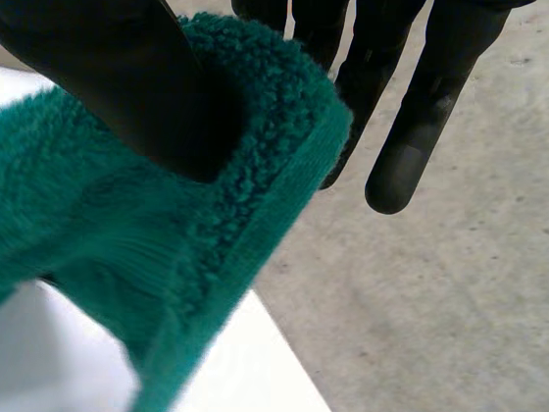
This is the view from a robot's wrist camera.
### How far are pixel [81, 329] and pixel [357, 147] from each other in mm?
484

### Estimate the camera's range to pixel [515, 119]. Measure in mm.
561

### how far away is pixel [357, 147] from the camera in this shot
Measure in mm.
657

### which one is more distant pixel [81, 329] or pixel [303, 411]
pixel [303, 411]

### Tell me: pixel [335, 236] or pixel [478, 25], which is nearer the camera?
pixel [478, 25]

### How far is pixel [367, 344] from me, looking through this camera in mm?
652

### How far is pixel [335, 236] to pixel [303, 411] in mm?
282

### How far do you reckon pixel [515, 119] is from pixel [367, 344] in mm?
418

